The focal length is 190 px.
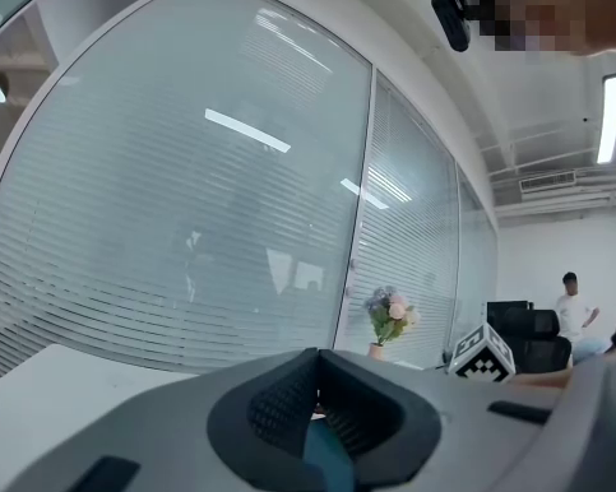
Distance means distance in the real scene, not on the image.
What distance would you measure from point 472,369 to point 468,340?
5.3 cm

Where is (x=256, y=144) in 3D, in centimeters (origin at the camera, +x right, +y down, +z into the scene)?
(-15.3, -30.2, 53.1)

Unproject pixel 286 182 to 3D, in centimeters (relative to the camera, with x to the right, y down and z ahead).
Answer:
(-6.6, -19.2, 56.9)

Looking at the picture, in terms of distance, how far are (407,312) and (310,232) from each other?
15.12 inches

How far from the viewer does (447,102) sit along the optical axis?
1774 mm

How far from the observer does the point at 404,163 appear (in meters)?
0.947

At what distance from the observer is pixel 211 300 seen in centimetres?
44.0

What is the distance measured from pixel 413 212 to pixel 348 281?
601 millimetres

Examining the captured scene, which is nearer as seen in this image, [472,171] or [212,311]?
[212,311]

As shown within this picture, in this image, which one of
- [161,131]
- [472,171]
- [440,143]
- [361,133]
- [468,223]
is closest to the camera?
[161,131]

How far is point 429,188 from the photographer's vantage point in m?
1.088

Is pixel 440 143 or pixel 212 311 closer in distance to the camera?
pixel 212 311

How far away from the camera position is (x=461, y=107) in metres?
1.993

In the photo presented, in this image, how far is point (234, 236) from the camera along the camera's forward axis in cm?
48.3

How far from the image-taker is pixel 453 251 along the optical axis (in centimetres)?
124.0

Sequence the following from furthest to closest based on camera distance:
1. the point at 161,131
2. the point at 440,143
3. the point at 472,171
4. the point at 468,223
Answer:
the point at 472,171 → the point at 468,223 → the point at 440,143 → the point at 161,131

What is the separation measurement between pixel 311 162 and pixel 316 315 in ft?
1.654

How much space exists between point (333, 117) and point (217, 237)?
637mm

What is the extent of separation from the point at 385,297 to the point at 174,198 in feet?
2.120

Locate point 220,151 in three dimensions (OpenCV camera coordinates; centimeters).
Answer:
(-24.1, -26.0, 47.6)

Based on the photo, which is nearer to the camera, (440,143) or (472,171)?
(440,143)

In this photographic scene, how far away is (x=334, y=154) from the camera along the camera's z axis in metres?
0.676

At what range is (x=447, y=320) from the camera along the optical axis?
3.735 feet
